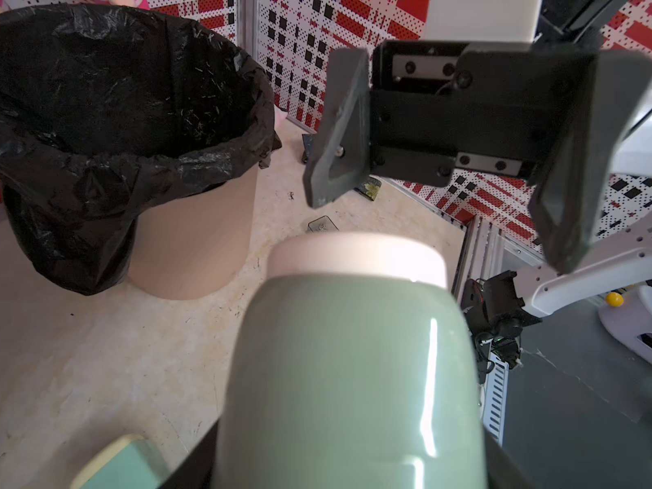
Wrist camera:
- Where along the depth axis is the spot at (493, 187), counting from the camera?
- 26in
- Can you estimate how far the spot at (259, 154) is from the spot at (541, 286)?
- 17in
- how far is the spot at (226, 274) from the spot at (523, 28) in real life
- 17in
- From where the camera stands, is the spot at (226, 274) or the spot at (523, 28) closer?
- the spot at (523, 28)
